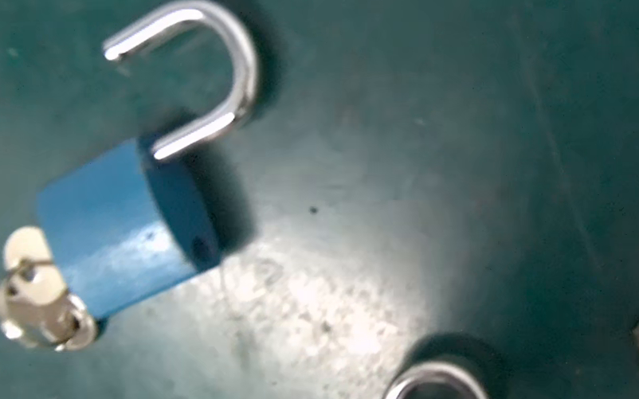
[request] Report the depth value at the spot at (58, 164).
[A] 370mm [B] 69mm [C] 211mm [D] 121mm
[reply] [D]
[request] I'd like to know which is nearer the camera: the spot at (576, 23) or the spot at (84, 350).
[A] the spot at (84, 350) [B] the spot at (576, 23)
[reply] [B]
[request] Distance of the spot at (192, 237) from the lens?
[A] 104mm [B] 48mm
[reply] [A]
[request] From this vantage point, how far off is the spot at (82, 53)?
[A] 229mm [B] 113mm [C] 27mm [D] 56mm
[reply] [B]
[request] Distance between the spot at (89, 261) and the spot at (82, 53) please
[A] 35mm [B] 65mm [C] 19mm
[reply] [A]
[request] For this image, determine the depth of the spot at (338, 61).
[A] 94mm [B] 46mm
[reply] [A]
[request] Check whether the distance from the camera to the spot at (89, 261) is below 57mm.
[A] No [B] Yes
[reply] [A]
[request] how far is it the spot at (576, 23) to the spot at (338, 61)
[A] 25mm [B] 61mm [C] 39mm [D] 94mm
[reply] [C]
